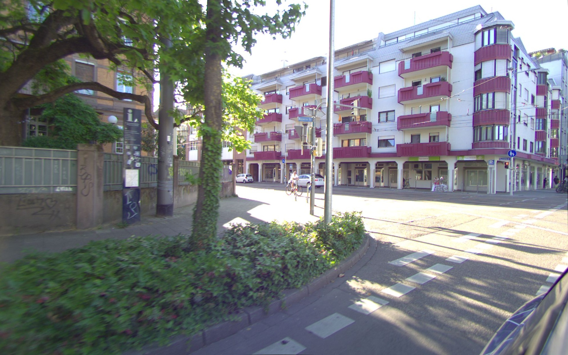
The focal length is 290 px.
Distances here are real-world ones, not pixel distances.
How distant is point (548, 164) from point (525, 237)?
44851 millimetres

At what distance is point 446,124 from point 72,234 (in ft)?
102

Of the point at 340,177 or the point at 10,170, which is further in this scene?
the point at 340,177

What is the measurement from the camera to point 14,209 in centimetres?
592

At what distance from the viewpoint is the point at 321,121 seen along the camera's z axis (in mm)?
39371

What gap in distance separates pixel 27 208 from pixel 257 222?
521 centimetres

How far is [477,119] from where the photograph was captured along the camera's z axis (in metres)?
27.0

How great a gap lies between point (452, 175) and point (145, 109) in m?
28.1

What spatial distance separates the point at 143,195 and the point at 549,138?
1867 inches

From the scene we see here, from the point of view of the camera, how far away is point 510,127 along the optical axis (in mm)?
28519

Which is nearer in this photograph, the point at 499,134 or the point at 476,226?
the point at 476,226

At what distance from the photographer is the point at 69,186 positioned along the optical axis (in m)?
6.53

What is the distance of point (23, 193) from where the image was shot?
19.9 feet

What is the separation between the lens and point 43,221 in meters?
6.23

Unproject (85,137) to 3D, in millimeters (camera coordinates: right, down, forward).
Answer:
(-12474, -2281, 18843)

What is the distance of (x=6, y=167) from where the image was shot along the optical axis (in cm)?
591

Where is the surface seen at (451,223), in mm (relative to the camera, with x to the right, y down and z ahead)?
(5363, 1485, 9190)

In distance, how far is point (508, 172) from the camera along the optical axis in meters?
28.8

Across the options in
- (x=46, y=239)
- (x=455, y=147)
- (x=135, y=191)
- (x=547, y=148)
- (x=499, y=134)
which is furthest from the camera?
(x=547, y=148)

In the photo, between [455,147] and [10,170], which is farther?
[455,147]

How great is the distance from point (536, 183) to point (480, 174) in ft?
44.0

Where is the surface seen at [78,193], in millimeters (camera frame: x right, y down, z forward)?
(-4512, 427, 6557)

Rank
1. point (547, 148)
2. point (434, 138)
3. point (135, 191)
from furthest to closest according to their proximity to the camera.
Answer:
point (547, 148) → point (434, 138) → point (135, 191)
